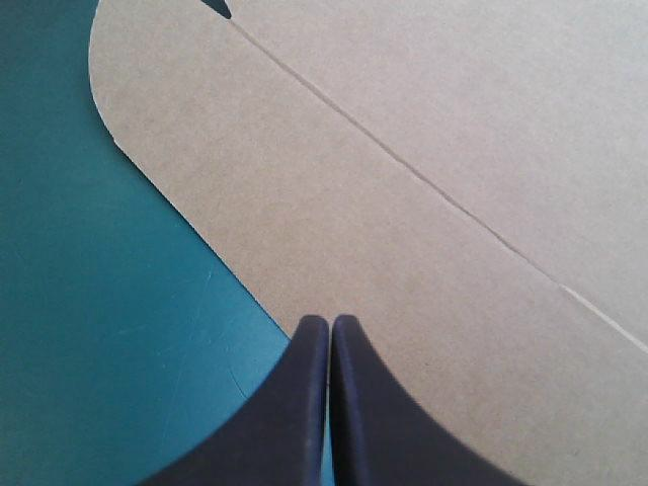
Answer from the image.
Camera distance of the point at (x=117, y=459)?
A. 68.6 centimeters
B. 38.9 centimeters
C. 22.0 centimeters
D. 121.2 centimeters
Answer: C.
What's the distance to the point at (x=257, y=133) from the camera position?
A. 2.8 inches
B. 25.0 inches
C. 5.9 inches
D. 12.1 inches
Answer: D.
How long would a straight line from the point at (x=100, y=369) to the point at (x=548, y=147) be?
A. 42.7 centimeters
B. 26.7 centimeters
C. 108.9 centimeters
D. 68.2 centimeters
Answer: B.
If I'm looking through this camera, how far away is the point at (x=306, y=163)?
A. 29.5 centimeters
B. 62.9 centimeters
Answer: A.
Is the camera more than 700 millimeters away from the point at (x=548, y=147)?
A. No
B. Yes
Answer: A.
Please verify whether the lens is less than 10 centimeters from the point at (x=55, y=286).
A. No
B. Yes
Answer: A.
